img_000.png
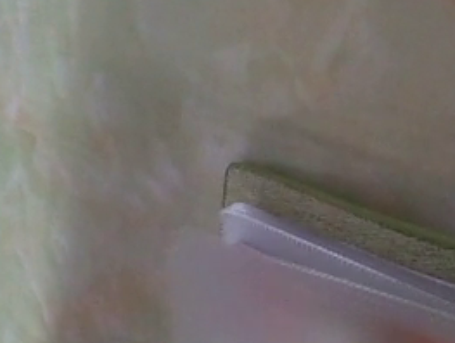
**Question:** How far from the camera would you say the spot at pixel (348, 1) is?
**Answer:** about 10.2 cm

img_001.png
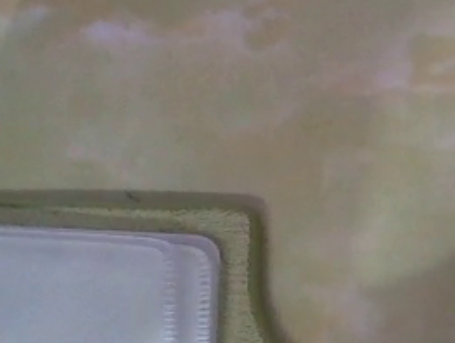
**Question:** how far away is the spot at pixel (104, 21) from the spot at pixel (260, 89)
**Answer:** about 3.5 cm

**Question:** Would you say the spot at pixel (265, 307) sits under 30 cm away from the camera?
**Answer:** yes

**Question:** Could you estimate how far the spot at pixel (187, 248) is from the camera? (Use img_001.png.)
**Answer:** about 12.1 cm

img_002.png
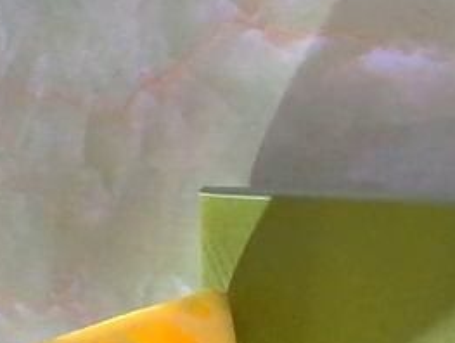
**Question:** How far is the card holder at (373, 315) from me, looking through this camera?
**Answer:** about 11.4 cm

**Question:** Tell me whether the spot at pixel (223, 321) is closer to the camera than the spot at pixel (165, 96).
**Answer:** yes

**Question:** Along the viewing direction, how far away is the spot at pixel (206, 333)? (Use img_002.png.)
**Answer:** about 11.6 cm

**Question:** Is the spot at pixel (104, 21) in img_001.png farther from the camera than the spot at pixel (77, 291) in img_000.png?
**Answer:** no

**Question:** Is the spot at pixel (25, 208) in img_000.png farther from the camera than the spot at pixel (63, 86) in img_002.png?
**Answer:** yes

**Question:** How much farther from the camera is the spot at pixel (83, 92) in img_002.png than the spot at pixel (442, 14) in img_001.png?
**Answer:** 8.3 cm

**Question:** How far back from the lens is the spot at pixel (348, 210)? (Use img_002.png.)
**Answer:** about 11.8 cm

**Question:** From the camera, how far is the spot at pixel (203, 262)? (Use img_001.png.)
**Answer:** about 12.0 cm

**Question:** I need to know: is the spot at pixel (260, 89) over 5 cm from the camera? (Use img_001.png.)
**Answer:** yes

